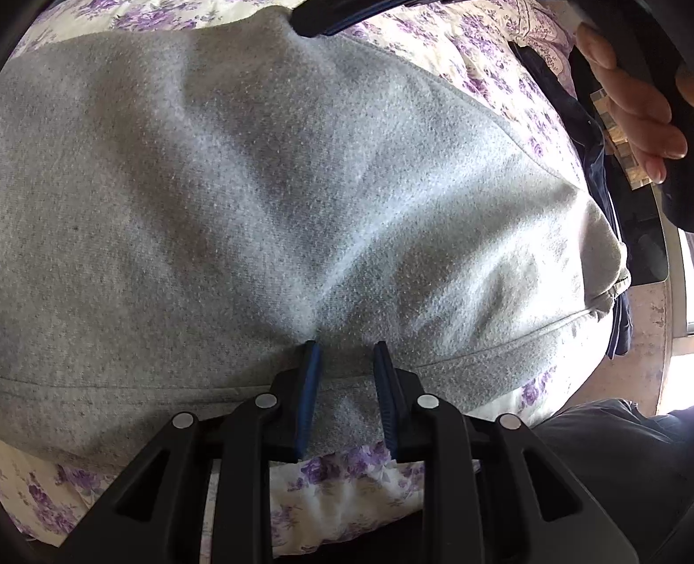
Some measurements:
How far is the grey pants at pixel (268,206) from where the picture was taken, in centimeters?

Close to 10.0cm.

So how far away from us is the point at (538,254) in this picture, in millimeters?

Maybe 158mm.

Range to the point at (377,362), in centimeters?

The camera is 10.5cm from the point at (377,362).

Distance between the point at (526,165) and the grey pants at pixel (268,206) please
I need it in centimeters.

Roughly 18.2cm in a straight line.

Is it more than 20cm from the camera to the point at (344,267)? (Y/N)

N

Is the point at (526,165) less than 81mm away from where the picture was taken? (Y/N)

N

